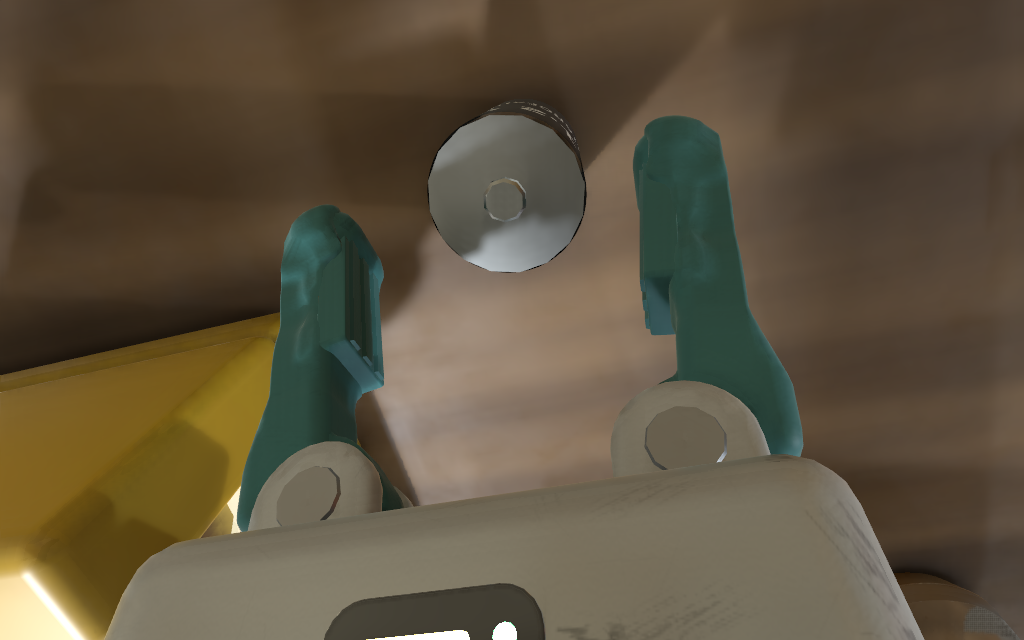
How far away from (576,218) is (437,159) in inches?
1.23

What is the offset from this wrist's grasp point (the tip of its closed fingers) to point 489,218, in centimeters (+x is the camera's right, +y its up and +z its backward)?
(-0.1, -0.3, 0.5)

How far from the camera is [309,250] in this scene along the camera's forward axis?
111 millimetres

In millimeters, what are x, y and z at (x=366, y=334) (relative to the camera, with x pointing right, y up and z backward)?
(-28, -3, -104)

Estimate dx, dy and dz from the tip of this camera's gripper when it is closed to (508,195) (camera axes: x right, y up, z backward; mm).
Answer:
(3, 0, 10)

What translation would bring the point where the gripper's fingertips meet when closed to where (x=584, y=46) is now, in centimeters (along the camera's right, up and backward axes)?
(2.4, 5.1, -3.2)

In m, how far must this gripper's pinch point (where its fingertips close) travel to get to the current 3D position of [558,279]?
0.065

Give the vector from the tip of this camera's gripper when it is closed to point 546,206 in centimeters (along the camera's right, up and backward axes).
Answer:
(1.0, -0.1, 0.7)

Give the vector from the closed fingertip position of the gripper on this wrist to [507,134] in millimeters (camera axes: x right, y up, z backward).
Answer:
(2, 12, 12)

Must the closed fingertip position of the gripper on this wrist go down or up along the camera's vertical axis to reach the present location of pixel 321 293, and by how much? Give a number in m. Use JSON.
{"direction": "down", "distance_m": 0.020}

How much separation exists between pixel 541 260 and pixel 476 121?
0.031 m

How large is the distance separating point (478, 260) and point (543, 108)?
1.84 inches

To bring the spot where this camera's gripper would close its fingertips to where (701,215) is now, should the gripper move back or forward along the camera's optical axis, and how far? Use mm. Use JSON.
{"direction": "back", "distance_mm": 29}

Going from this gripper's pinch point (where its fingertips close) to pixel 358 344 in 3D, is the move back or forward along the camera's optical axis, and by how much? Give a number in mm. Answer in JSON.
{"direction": "back", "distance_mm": 23}

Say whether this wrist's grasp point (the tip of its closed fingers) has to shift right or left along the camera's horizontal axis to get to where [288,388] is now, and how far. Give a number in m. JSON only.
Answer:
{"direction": "left", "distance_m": 0.034}

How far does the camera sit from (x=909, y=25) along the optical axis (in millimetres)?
144

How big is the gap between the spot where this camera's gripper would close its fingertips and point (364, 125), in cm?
7.1

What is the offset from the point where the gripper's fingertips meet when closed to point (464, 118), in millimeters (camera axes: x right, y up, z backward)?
(-11, 35, -42)

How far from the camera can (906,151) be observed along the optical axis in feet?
0.513

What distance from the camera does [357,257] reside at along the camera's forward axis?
0.115 metres
